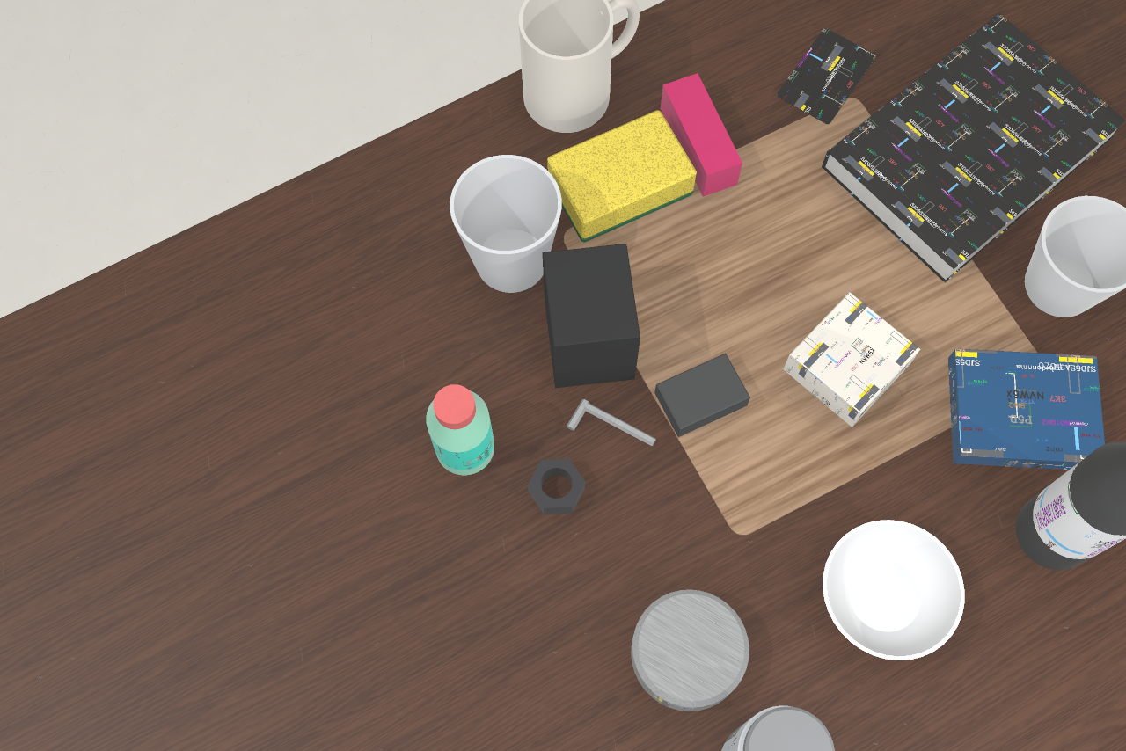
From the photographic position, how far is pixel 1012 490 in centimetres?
100.7

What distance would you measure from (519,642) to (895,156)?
0.508 metres

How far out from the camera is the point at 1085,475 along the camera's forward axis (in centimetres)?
86.4

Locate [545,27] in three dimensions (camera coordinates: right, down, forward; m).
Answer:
(-0.015, -0.296, 1.092)

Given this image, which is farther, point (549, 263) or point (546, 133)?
point (546, 133)

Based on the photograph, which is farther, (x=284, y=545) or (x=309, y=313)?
(x=309, y=313)

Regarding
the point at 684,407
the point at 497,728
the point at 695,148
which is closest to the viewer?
the point at 497,728

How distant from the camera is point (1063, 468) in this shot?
100.7cm

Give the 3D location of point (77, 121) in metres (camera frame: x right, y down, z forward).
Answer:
(-0.806, -0.422, 2.133)

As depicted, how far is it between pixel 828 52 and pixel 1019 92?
6.59 inches

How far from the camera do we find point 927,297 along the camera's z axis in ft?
3.487

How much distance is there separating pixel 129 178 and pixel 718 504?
1.434 m

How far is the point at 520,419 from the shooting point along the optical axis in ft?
3.378

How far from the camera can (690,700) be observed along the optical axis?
3.011ft

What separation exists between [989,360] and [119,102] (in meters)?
1.623

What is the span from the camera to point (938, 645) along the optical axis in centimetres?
93.4

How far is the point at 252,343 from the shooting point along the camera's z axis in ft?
3.458

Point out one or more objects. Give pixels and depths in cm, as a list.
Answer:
- cup [507,219]: 107.2 cm
- nut [551,470]: 99.9 cm
